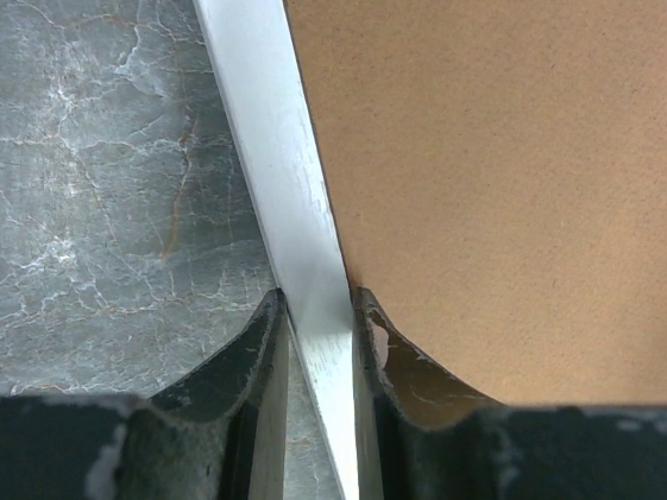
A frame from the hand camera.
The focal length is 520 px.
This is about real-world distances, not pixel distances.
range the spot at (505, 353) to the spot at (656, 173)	8 centimeters.
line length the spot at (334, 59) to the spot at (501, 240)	8 centimeters.
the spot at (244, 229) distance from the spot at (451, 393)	9 centimeters.
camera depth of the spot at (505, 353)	18 centimeters.
